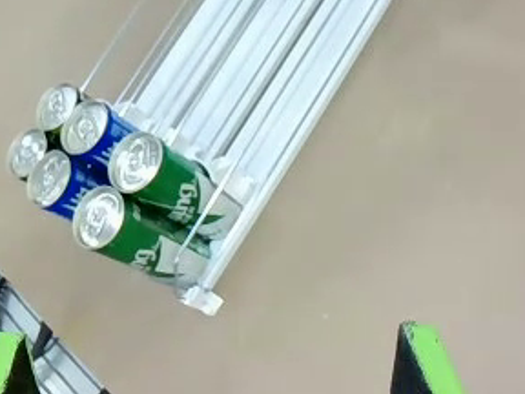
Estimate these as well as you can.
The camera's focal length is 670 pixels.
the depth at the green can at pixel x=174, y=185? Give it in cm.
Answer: Roughly 51.8 centimetres.
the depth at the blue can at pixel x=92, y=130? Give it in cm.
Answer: Roughly 55.5 centimetres.
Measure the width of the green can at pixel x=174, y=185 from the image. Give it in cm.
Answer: It's about 4.8 centimetres across.
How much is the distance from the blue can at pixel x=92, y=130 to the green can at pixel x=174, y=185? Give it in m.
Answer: Around 0.092 metres, point to point.
